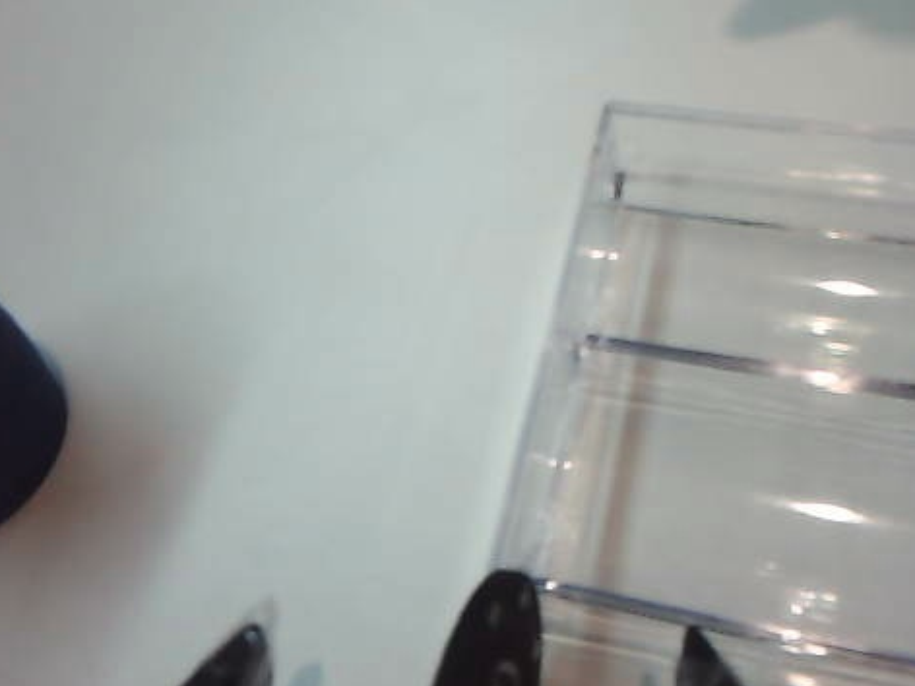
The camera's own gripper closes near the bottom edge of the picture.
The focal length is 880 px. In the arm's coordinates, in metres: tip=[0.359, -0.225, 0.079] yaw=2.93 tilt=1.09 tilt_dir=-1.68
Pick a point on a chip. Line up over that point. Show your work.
Chip: pixel (489, 683)
Going straight down, the gripper lands at: (478, 670)
Offset right in the image ≈ 0.000 m
Offset up in the image ≈ 0.000 m
Image right, in the arm's axes = (cos(yaw), sin(yaw)) = (cos(2.93), sin(2.93)) = (-0.978, 0.210)
Image up, in the arm's axes = (-sin(yaw), cos(yaw)) = (-0.210, -0.978)
Move = offset right × image right + offset up × image up = 0.000 × (-0.978, 0.210) + 0.000 × (-0.210, -0.978) = (0.000, 0.000) m
New position = tip + move = (0.359, -0.225) + (0.000, 0.000) = (0.359, -0.225) m
Distance to move = √(0.000² + 0.000²) = 0.000 m
Lined up already (within 0.02 m)? 0.000 < 0.02, so yes
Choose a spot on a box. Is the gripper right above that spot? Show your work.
Box: pixel (828, 423)
Going straight down, the gripper lands at: (478, 670)
Offset right in the image ≈ 0.047 m
Offset up in the image ≈ 0.046 m
Image right, in the arm's axes = (cos(yaw), sin(yaw)) = (cos(2.93), sin(2.93)) = (-0.978, 0.210)
Image up, in the arm's axes = (-sin(yaw), cos(yaw)) = (-0.210, -0.978)
Move = offset right × image right + offset up × image up = 0.047 × (-0.978, 0.210) + 0.046 × (-0.210, -0.978) = (-0.056, -0.035) m
New position = tip + move = (0.359, -0.225) + (-0.056, -0.035) = (0.303, -0.260) m
Distance to move = √((-0.056)² + (-0.035)²) = 0.066 m
Lined up (within 0.02 m)? 0.066 ≥ 0.02, so no
